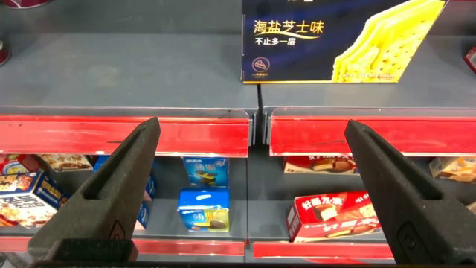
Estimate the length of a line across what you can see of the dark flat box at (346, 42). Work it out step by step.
True size ≈ 15.6 cm
Opposite edges: (242, 42), (422, 42)
Size in pixels = 422 − 242 = 180 px
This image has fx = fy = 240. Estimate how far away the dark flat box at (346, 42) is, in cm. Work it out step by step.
Depth = focal length × true size ÷ size in pixels = 240 × 15.6 ÷ 180 = 20.8 cm
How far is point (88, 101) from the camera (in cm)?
24.0
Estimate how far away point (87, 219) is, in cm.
6.8
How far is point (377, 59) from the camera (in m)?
0.23
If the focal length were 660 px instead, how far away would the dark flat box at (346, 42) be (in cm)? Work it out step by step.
Depth = focal length × true size ÷ size in pixels = 660 × 15.6 ÷ 180 = 57.2 cm
